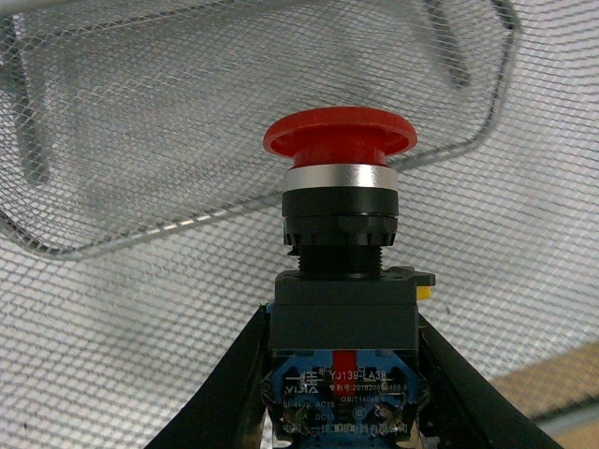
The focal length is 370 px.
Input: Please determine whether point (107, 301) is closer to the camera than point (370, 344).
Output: no
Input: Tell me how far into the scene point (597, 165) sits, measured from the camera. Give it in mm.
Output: about 209 mm
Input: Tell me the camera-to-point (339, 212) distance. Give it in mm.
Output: about 80 mm
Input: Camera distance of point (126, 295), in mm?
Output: about 205 mm
